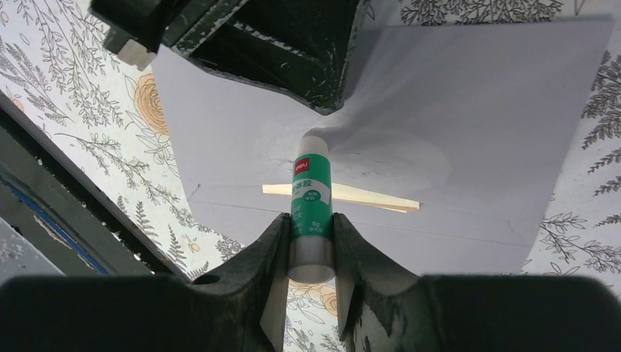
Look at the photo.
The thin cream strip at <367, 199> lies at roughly 7 inches from the camera.
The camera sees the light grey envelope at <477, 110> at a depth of 6 inches.
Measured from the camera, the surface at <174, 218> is 10 inches away.
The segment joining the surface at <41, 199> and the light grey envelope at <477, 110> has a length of 15 inches.
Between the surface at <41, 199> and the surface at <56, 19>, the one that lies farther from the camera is the surface at <41, 199>.
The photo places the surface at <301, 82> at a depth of 5 inches.
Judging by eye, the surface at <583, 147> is 6 inches from the camera.
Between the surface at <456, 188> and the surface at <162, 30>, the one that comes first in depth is the surface at <162, 30>.
